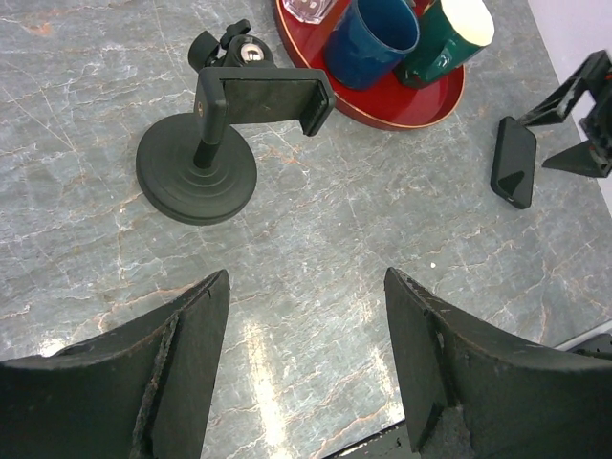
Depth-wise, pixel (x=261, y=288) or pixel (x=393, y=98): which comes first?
pixel (x=261, y=288)
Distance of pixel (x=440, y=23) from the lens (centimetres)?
about 42.0 cm
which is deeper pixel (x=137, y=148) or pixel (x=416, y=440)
pixel (x=137, y=148)
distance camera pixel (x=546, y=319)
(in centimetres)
about 52.9 cm
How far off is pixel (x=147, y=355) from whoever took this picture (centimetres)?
about 7.5 cm
